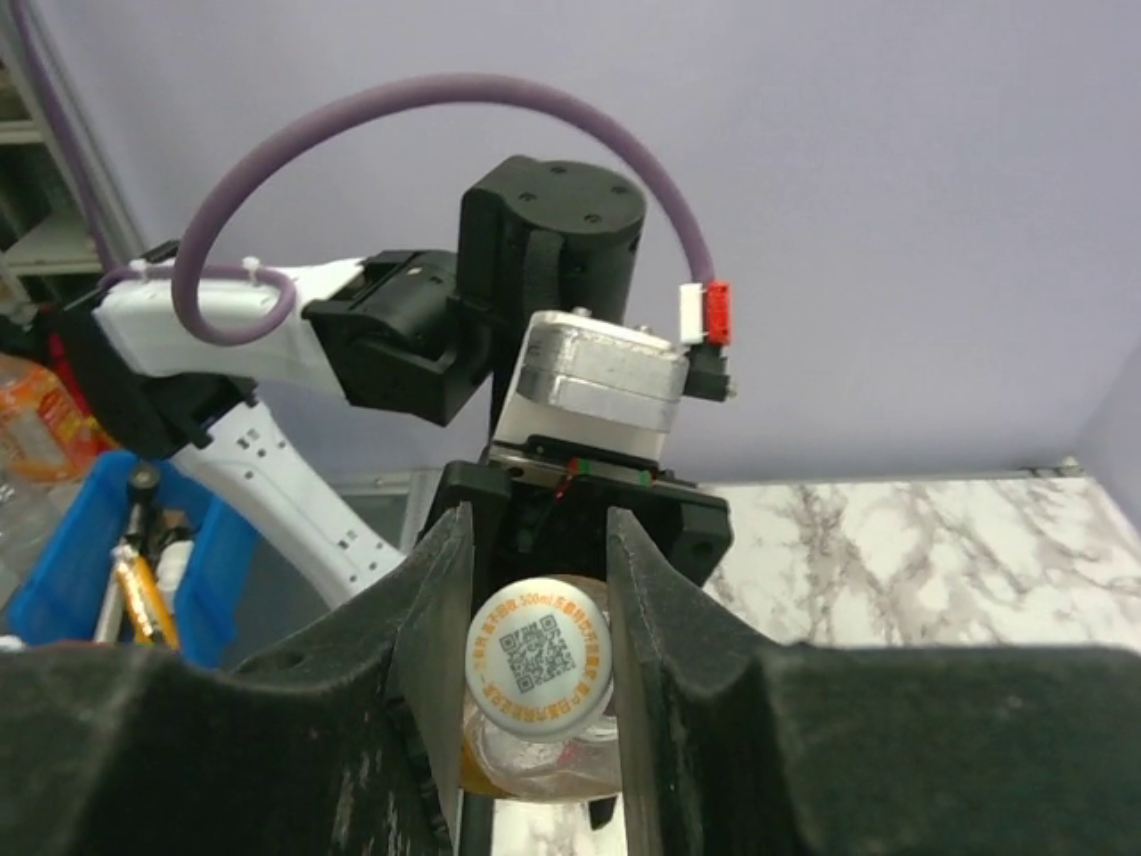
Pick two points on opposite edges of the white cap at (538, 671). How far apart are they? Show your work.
Physical span ~ 2.7 cm
Edge pixels: (538, 578), (538, 740)
Apparent span = 740 - 578 = 162 px
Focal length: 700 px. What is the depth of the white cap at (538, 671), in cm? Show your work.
Distance = focal length * physical span / apparent span = 700 * 2.7 / 162 = 11.7 cm
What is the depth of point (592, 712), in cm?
11.7
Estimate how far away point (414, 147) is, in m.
0.608
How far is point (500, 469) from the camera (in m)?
0.233
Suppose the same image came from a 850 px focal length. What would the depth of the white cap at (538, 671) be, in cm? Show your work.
Distance = focal length * physical span / apparent span = 850 * 2.7 / 162 = 14.2 cm
